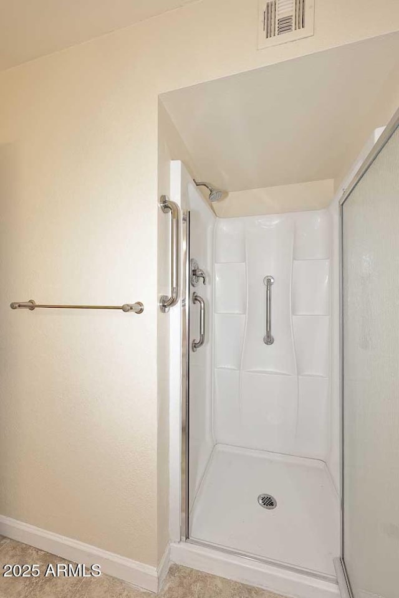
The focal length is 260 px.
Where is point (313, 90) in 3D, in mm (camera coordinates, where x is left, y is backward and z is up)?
(-480, -1108, 876)

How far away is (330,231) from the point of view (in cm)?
194

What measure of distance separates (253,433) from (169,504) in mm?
1034

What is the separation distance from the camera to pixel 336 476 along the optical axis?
172cm

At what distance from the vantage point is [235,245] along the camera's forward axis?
7.14 ft

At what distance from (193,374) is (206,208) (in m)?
1.12

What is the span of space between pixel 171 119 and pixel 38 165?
0.70 metres

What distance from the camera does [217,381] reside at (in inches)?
87.5

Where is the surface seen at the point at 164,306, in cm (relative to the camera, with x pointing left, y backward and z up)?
(15, -117, -3)

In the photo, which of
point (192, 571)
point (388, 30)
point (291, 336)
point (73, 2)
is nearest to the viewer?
point (388, 30)

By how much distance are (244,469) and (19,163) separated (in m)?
2.36

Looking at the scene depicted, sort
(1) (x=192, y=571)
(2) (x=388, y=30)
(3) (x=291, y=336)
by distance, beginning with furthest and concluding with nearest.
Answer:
(3) (x=291, y=336) → (1) (x=192, y=571) → (2) (x=388, y=30)

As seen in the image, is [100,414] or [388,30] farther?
[100,414]

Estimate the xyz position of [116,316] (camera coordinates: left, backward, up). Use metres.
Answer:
(0.37, -1.19, -0.08)

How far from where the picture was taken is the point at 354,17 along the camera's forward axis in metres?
0.90

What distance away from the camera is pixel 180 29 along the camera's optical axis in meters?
1.09

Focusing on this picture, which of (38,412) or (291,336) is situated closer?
(38,412)

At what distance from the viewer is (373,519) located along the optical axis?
0.90 m

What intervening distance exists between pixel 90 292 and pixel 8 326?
55 centimetres

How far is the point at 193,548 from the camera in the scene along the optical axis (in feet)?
4.10

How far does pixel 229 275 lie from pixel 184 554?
173 centimetres

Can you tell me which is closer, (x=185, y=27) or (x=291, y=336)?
(x=185, y=27)

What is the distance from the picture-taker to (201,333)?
5.98 ft
